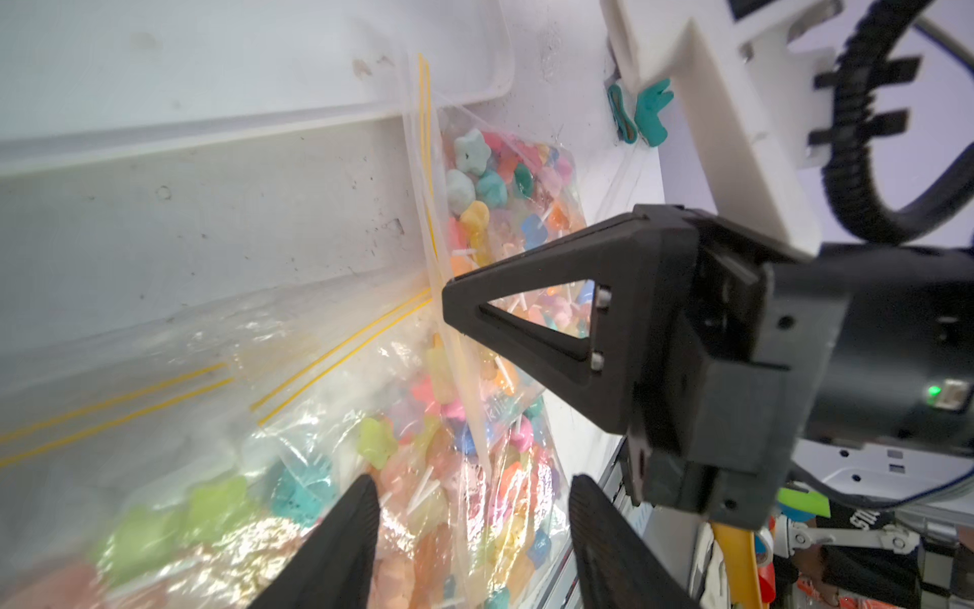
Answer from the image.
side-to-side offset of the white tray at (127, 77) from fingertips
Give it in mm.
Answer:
Close to 106mm to the left.
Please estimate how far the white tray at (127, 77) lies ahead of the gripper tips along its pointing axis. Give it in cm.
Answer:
I'd say 5.8cm.
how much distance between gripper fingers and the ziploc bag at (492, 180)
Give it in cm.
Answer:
About 16.9cm straight-line.
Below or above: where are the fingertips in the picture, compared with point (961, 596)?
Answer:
In the picture, the fingertips are above point (961, 596).
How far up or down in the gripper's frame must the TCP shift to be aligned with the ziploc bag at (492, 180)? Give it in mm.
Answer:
Move 54mm up.
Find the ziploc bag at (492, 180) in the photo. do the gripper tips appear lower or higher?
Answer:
The gripper tips are lower in the photo.
